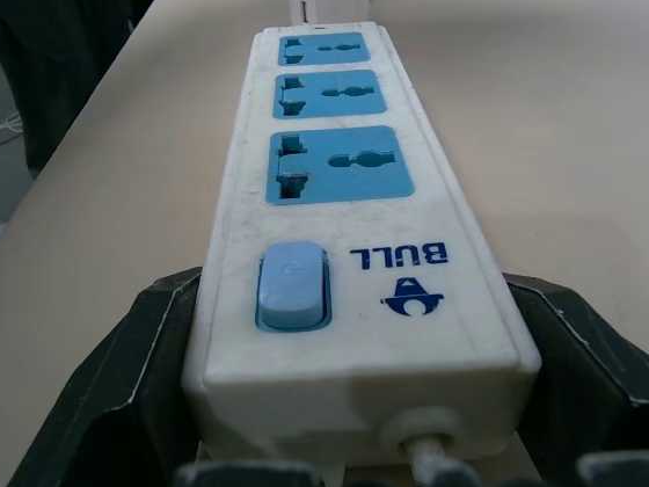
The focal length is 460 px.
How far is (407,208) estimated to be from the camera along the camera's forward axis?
0.301 ft

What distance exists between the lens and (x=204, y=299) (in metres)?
0.076

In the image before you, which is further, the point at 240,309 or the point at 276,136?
the point at 276,136

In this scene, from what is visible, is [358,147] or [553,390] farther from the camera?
[358,147]

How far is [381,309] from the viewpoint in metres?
0.074

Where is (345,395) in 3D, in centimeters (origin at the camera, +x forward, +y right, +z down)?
(6.8, 0.3, 2.2)

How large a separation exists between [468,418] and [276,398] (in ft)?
0.100

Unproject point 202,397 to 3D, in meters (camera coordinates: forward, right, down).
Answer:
(0.066, -0.018, 0.022)

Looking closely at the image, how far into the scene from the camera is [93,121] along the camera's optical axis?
221mm

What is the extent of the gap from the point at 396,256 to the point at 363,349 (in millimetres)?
20

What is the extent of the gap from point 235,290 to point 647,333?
0.103 m

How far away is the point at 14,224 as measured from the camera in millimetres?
160

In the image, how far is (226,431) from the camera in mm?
71

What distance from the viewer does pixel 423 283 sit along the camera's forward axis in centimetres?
7.7

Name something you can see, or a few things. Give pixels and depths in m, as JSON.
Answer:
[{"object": "blue switch", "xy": [292, 286], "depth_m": 0.073}]

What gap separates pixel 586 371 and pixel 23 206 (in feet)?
0.609

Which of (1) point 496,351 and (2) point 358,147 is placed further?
(2) point 358,147

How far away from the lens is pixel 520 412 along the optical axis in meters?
0.072
